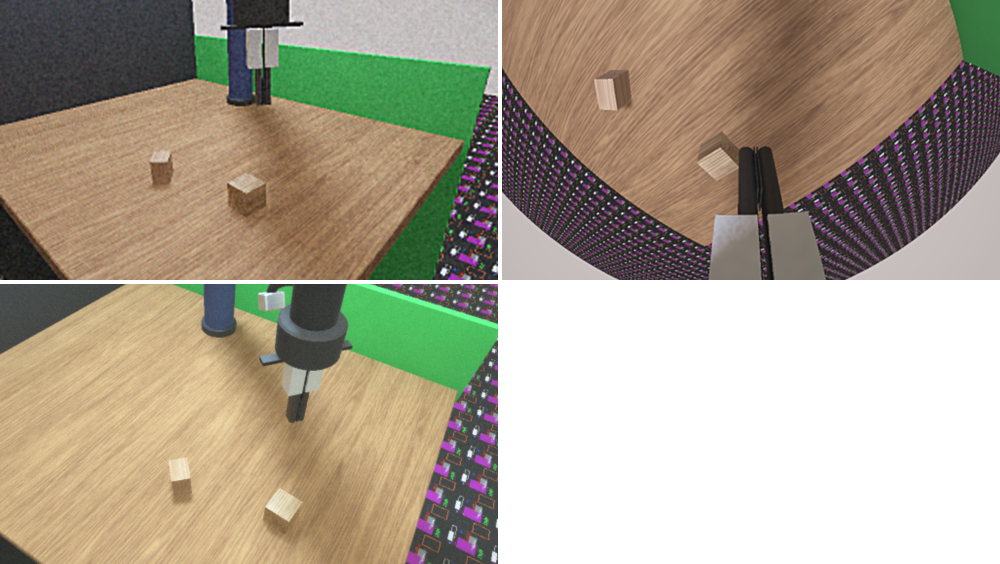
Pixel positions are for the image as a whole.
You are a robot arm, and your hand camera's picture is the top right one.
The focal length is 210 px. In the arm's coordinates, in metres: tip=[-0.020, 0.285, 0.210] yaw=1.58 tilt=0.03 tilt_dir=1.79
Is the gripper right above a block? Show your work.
Block: pixel (718, 156)
Where the gripper would land: (746, 93)
Gap right in the picture: about -0.039 m
Gap up in the picture: about -0.071 m
Picture right, in the arm's axes = (cos(yaw), sin(yaw)) = (cos(1.58), sin(1.58)) = (-0.009, 1.000)
Picture up, in the arm's axes = (-sin(yaw), cos(yaw)) = (-1.000, -0.009)
Move = gap right * picture right + gap up * picture up = -0.039 * (-0.009, 1.000) + (-0.071) * (-1.000, -0.009) = (0.071, -0.038) m
Target = tip + move = (-0.020, 0.285) + (0.071, -0.038) = (0.051, 0.247) m
Distance to move = sqrt(0.071^2 + (-0.038)^2) = 0.081 m
Lined up (within 0.02 m)? 0.081 >= 0.02, so no
